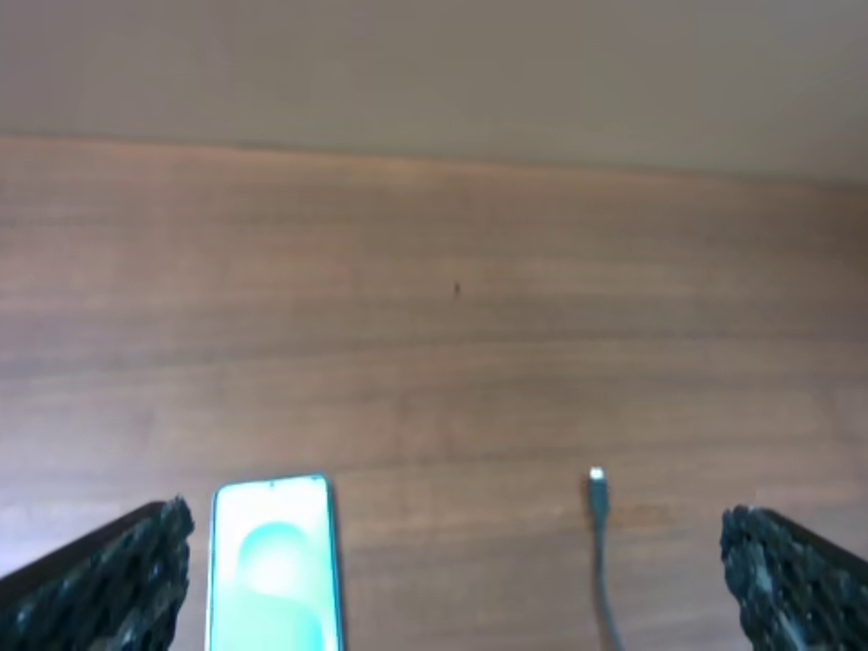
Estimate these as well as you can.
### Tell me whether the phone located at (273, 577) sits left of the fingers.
Yes.

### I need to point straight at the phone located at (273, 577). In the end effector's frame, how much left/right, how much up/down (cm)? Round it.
left 11, then down 21

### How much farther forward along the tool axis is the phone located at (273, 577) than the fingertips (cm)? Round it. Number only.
17

